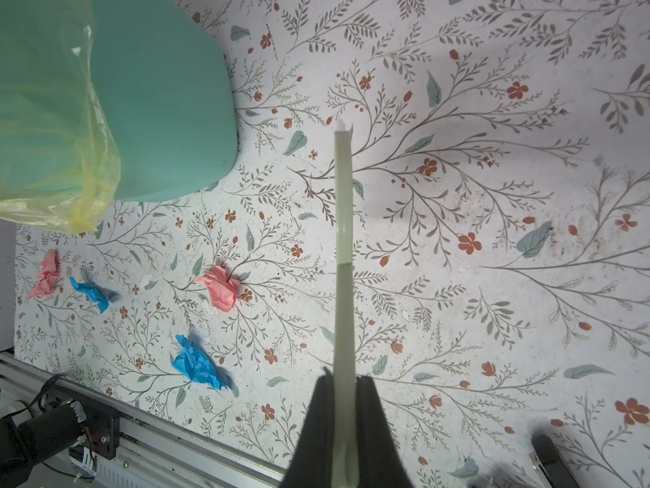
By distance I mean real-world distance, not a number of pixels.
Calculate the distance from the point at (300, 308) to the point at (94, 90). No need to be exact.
243 mm
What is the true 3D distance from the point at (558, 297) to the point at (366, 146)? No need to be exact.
210 mm
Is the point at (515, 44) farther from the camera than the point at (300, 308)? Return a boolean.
false
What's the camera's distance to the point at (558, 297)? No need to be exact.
207 mm
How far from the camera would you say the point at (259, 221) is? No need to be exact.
338 mm
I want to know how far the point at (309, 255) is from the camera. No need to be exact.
309 mm
